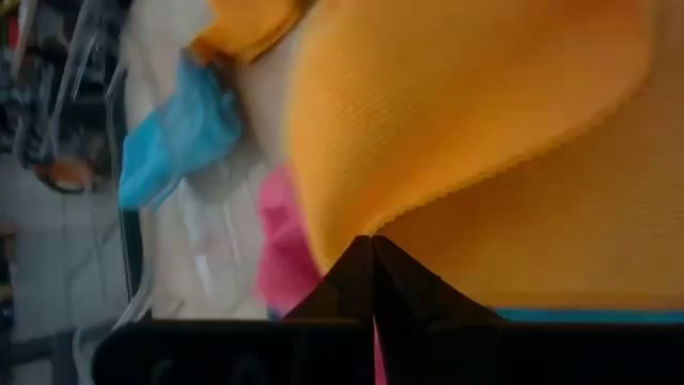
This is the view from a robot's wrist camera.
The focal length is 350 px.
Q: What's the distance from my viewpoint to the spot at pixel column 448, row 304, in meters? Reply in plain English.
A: Looking through the camera, the spot at pixel column 448, row 304 is about 0.064 meters away.
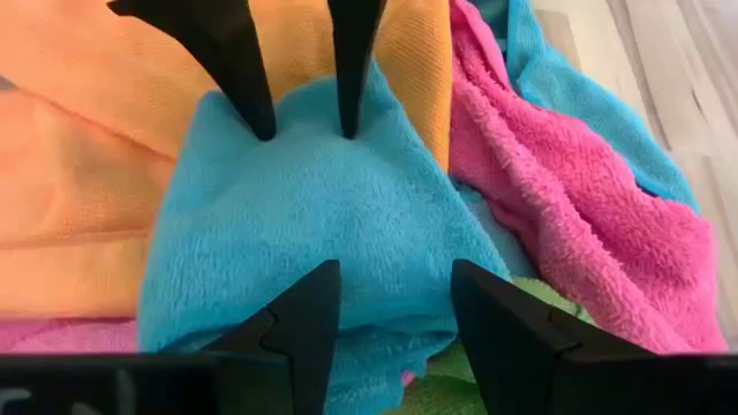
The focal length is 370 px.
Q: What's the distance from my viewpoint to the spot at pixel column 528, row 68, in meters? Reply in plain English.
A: Looking through the camera, the spot at pixel column 528, row 68 is about 0.225 meters away.
